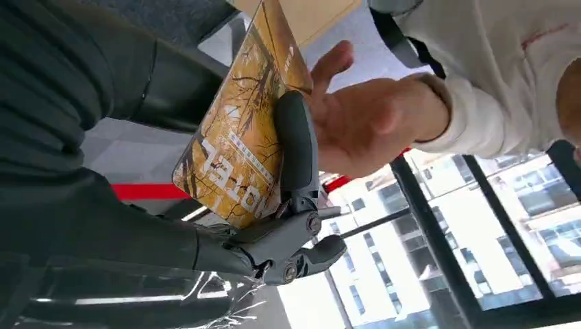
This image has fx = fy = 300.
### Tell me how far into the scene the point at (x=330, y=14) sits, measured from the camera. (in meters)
~0.5 meters.

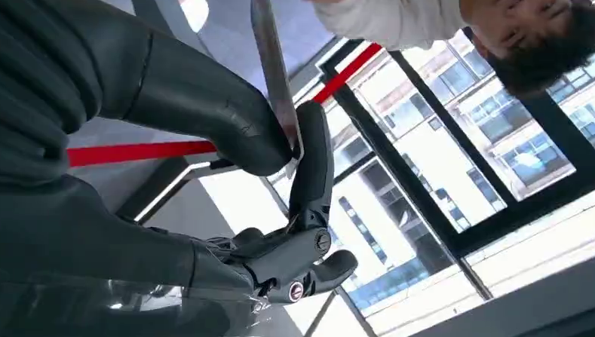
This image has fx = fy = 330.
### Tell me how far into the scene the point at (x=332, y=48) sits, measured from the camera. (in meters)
~3.5 meters.

